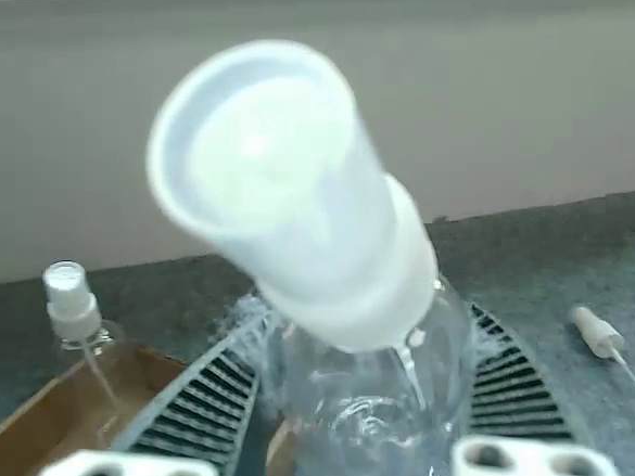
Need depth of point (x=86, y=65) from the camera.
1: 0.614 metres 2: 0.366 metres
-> 2: 0.366 metres
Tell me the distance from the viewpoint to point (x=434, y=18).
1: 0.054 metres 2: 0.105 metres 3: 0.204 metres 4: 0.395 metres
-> 4: 0.395 metres
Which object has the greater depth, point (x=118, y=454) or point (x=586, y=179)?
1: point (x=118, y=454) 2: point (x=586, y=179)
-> 2: point (x=586, y=179)
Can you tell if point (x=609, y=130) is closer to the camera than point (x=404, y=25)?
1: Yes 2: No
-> 2: No
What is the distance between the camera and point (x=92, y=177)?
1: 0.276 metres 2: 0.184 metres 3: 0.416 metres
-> 3: 0.416 metres
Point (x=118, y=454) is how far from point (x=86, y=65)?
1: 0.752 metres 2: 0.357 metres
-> 2: 0.357 metres
